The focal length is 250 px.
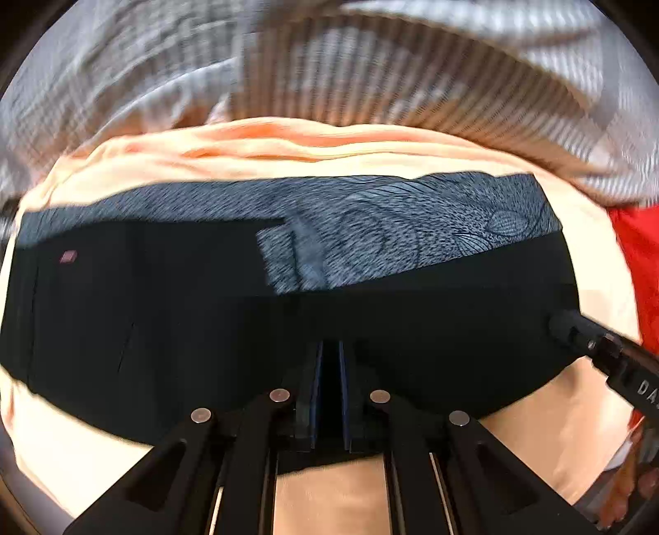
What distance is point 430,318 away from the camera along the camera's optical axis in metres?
0.134

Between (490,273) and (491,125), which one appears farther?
(491,125)

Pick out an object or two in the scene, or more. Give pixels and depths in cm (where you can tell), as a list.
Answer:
- peach sheet (337, 153): 20.6 cm
- pants (205, 321): 14.2 cm
- red patterned cloth (642, 246)

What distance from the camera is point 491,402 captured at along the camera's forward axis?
0.383ft

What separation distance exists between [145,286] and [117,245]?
4.3cm

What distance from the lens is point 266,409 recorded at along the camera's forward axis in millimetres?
70

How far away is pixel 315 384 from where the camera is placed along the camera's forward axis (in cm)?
8.6

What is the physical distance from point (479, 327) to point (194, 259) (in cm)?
18.7

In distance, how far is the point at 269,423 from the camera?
6.5cm

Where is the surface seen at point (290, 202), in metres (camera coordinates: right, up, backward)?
(-0.029, 0.055, -0.172)

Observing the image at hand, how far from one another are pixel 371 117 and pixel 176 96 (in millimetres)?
174

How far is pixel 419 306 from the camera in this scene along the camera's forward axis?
13.5 cm

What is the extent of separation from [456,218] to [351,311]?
84 mm

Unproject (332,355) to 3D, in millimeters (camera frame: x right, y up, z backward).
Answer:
(1, -38, -123)

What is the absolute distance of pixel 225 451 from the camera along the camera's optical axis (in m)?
0.062

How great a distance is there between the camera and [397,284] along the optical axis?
13.8 centimetres

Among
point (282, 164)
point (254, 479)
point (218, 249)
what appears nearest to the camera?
point (254, 479)
